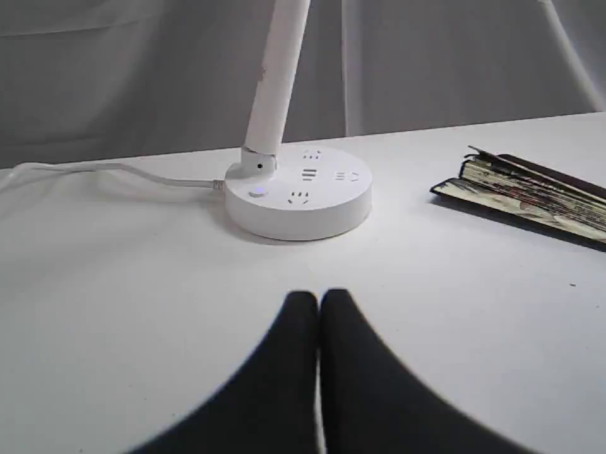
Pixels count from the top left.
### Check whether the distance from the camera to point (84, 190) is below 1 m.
yes

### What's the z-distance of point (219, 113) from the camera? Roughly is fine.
1.42 m

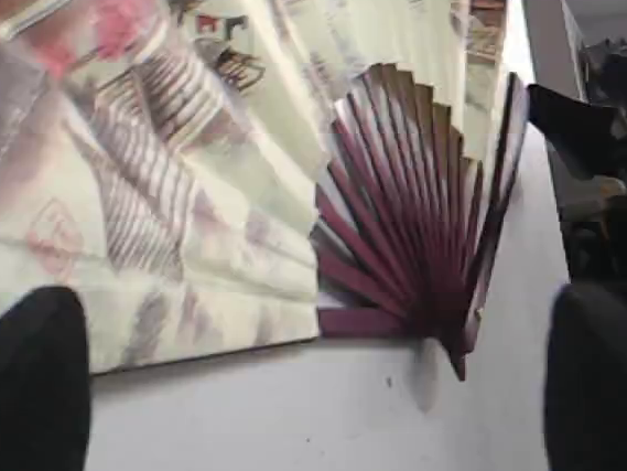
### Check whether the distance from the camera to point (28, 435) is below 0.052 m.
no

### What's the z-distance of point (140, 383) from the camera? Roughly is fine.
0.24 m

